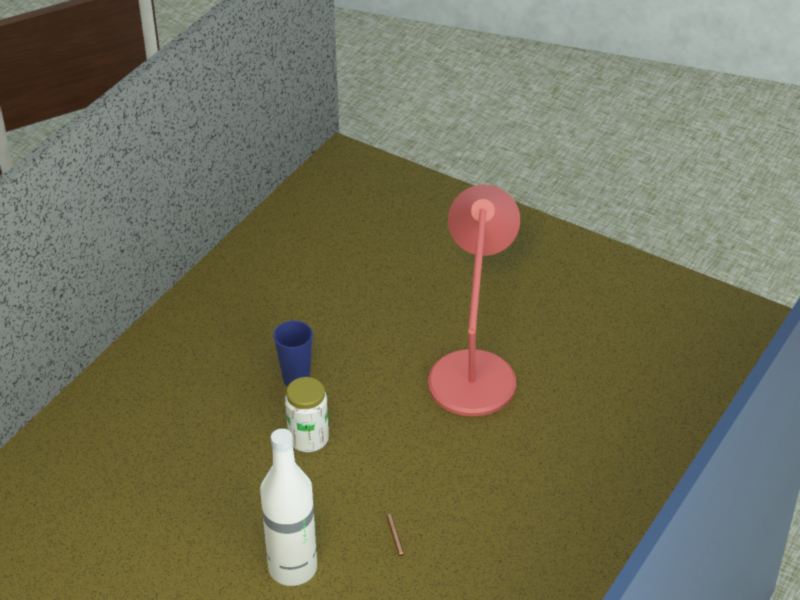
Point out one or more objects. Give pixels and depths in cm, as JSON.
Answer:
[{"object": "cup", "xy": [294, 349], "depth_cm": 273.9}, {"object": "bottle", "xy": [288, 516], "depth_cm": 240.1}]

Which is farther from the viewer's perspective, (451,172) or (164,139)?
(451,172)

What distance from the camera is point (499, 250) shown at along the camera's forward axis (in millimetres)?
2863

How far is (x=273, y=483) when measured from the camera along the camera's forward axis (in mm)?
2381

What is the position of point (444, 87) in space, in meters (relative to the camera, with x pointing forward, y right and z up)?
(4.790, 0.130, 0.622)

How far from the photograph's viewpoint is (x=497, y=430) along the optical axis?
2.75 metres

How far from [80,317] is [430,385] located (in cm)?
60.8

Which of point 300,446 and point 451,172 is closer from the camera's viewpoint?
point 300,446

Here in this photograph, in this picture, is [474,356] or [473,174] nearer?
[474,356]

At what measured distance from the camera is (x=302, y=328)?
2.79m

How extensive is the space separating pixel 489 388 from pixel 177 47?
0.78 meters

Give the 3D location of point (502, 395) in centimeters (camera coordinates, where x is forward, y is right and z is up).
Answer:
(277.9, 17.4, -16.2)

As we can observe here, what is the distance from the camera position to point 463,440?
8.956 feet

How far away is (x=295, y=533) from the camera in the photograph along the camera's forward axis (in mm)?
2432

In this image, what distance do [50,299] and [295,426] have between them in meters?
0.46

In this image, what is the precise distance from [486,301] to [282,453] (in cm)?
74.4

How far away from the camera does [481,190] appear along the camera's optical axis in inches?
112.05

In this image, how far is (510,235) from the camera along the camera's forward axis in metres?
2.85
